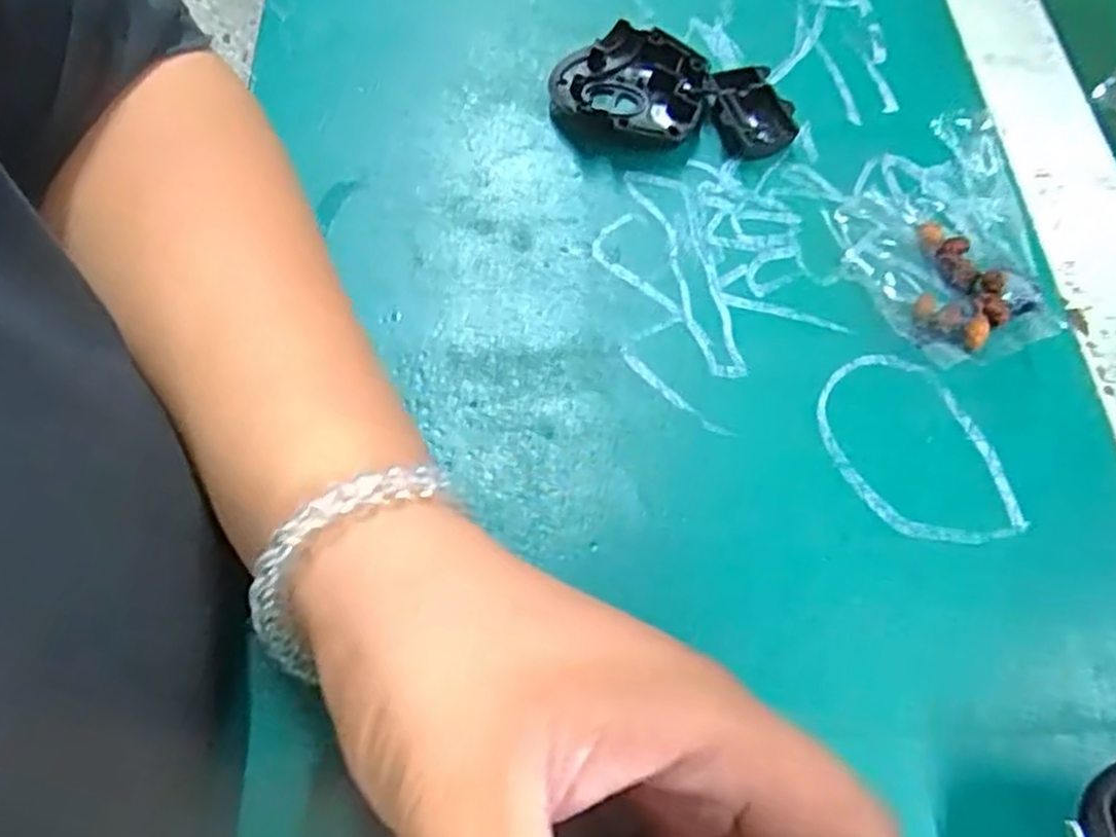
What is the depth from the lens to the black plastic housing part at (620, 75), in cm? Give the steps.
Opposite edges: (555, 66), (706, 110)
True size across the view: about 6.3 cm
Apparent size = sqrt((706 - 555)^2 + (110 - 66)^2) = 157 px
Focal length: about 810 px
Depth = focal length * true size / apparent size = 810 * 6.3 / 157 = 32.5 cm
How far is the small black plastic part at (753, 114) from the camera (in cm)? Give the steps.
Opposite edges: (751, 66), (751, 161)
True size across the view: about 3.7 cm
Apparent size = 161 - 66 = 95 px
Depth = focal length * true size / apparent size = 810 * 3.7 / 95 = 31.5 cm
